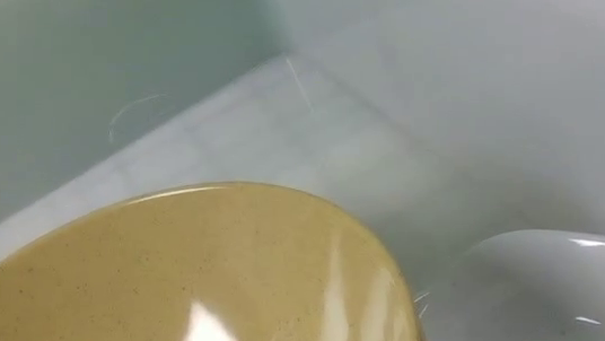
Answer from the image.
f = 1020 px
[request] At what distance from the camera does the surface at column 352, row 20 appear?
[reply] About 56.2cm
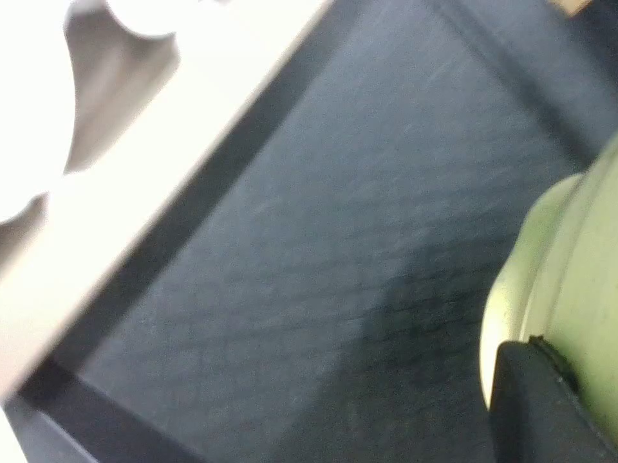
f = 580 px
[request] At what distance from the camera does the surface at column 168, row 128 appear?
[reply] About 11.2cm
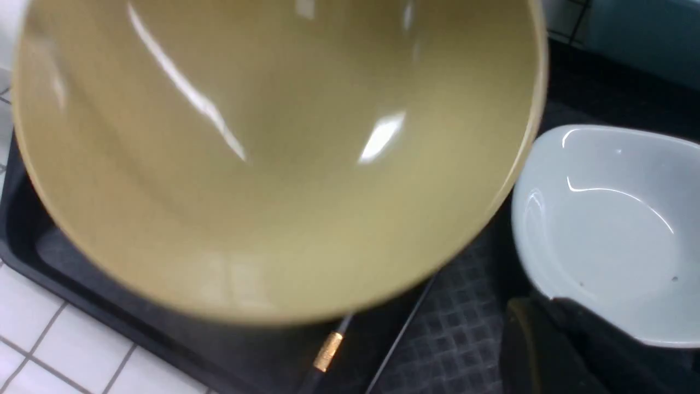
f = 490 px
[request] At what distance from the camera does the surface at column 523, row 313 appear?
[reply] About 10.0cm
